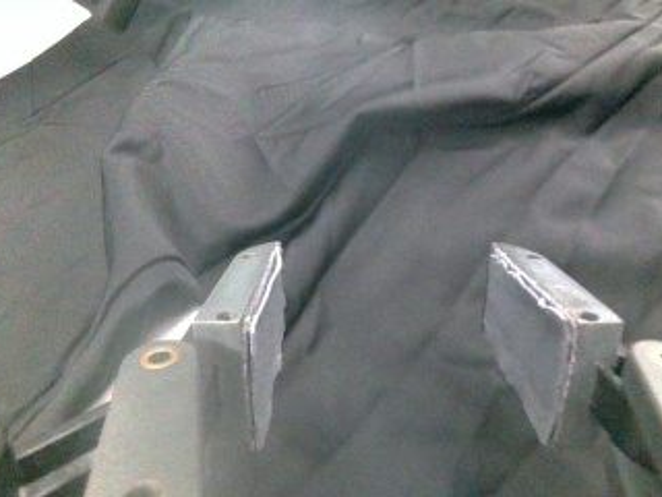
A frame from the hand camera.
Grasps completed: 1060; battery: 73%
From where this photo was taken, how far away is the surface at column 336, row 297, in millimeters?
137mm
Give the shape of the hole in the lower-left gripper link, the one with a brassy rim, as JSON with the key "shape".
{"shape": "round"}
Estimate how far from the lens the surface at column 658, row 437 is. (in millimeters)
50mm
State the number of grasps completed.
1060 grasps
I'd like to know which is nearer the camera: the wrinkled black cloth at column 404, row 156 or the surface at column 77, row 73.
the wrinkled black cloth at column 404, row 156
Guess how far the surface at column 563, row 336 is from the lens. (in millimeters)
67mm
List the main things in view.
Two gripper jaws, dark cloth
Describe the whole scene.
A gripper with two open grey jaws reaches over a wrinkled dark cloth that covers most of the view. Nothing is held between the jaws. A bright white patch shows in the top left corner.
